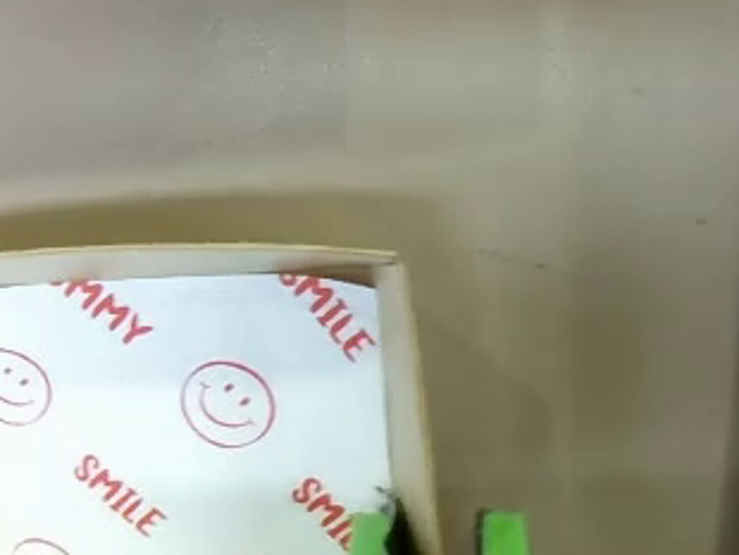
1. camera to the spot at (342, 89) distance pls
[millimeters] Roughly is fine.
144
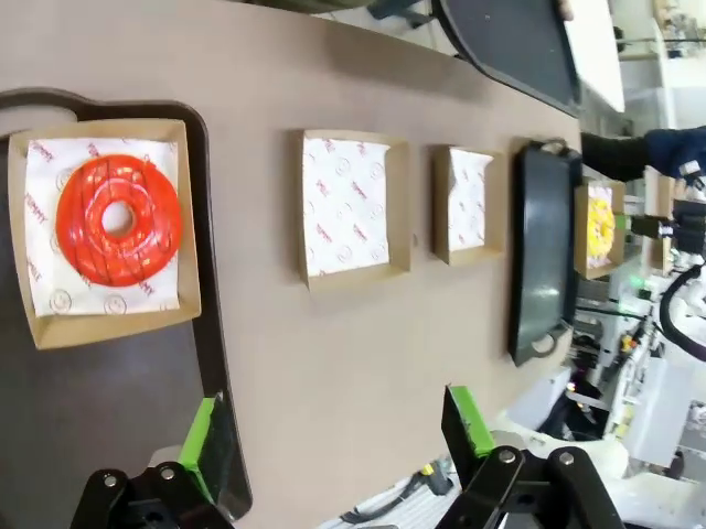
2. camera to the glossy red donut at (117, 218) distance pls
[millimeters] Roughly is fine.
235
